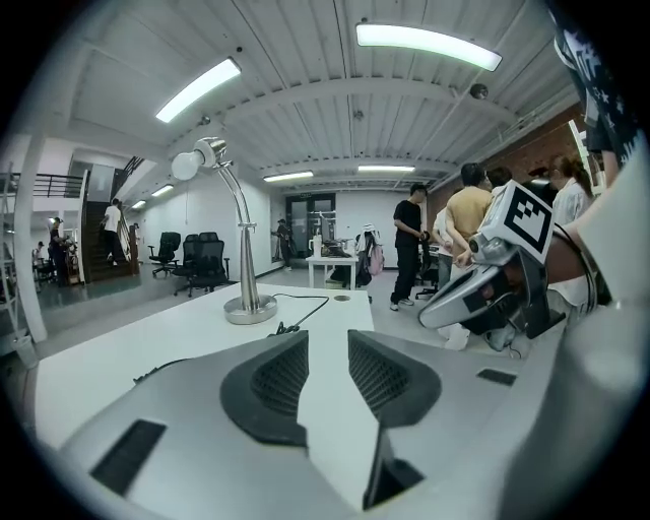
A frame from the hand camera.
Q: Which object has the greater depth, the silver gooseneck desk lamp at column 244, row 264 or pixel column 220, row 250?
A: pixel column 220, row 250
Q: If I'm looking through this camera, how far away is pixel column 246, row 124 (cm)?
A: 180.2 cm
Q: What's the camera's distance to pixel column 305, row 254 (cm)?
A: 500.7 cm
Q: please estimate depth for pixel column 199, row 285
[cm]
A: 186.3 cm
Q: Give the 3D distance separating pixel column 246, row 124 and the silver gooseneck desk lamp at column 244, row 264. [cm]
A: 277.5 cm
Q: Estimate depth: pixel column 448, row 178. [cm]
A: 290.1 cm
